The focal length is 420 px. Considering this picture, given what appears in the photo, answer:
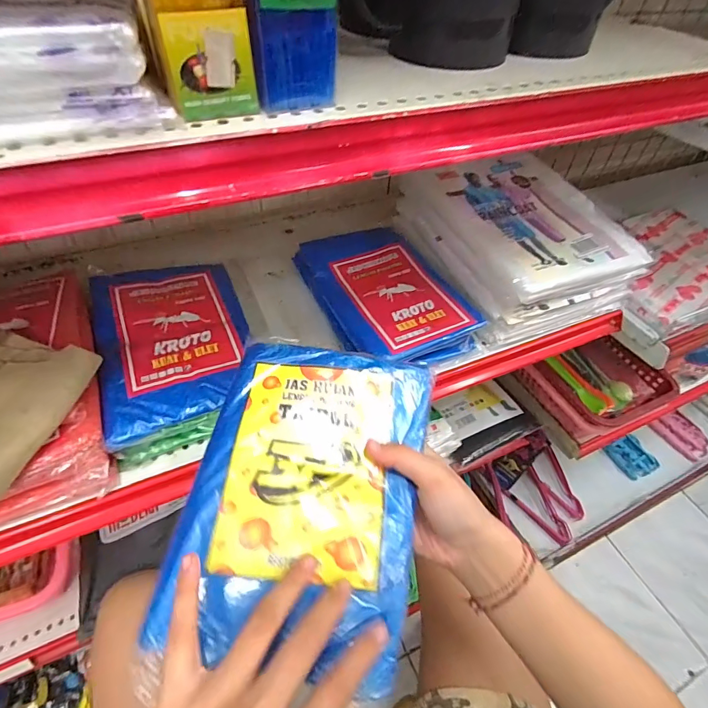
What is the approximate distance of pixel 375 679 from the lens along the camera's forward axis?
0.736ft

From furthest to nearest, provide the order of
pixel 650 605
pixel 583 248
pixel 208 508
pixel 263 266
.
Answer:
pixel 650 605, pixel 263 266, pixel 583 248, pixel 208 508

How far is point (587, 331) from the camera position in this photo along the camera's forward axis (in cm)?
51.2

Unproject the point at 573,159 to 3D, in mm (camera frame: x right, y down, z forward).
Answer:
(412, -367, 788)

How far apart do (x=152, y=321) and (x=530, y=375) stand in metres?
0.638

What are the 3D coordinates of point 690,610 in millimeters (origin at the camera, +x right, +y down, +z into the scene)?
(805, 612, 1000)

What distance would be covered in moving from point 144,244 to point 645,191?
113.9 cm

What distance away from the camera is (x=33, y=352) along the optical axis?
0.319 meters

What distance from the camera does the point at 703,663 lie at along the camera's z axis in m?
0.930

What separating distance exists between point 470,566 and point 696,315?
0.502m

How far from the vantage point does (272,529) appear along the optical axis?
26.1 cm

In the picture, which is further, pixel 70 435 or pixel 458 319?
pixel 458 319

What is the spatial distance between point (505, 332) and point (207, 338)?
0.297 meters

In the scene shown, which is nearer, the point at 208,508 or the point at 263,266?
the point at 208,508

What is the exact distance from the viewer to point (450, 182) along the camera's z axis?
0.489 metres

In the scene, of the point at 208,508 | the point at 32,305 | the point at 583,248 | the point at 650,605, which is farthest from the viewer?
the point at 650,605

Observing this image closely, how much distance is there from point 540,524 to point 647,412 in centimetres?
43.3

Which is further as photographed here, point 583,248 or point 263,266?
point 263,266

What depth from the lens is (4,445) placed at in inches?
10.53

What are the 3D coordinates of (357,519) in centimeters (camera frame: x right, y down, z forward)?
(0.3, 10.6, 26.7)

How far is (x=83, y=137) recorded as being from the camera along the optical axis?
0.184 meters

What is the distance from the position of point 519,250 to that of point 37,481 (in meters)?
0.460

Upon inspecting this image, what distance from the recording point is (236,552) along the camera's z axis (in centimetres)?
25.4
